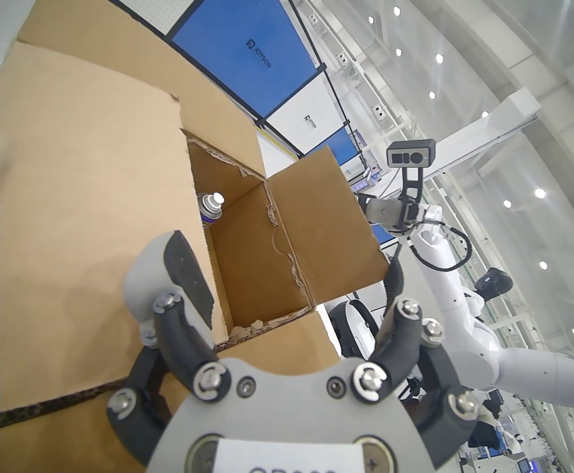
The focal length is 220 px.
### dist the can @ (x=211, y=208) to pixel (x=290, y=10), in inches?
Around 102.7 in.

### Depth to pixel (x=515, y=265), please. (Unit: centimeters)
About 640.6 cm from the camera.

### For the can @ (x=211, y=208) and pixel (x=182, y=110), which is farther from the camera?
The more distant is the can @ (x=211, y=208).

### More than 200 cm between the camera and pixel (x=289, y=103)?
yes

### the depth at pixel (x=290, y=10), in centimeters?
187.7 cm or so.

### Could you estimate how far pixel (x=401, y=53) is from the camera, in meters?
About 6.936 m from the camera.

